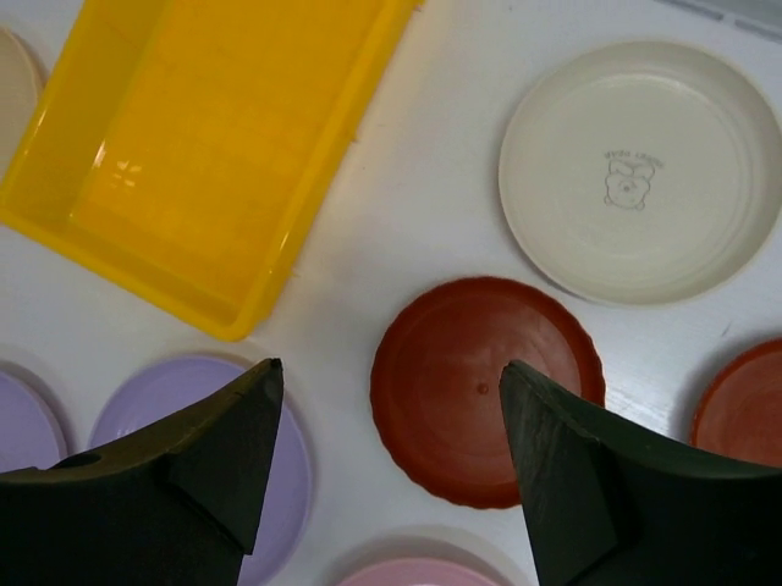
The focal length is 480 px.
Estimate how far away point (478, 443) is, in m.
0.372
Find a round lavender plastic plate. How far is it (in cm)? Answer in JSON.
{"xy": [177, 383], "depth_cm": 40.6}
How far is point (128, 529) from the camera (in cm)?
6.3
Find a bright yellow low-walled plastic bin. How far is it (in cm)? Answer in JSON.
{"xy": [191, 131], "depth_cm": 42.8}
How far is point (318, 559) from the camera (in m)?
0.388
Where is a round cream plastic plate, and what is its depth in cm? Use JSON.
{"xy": [642, 170], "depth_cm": 36.5}
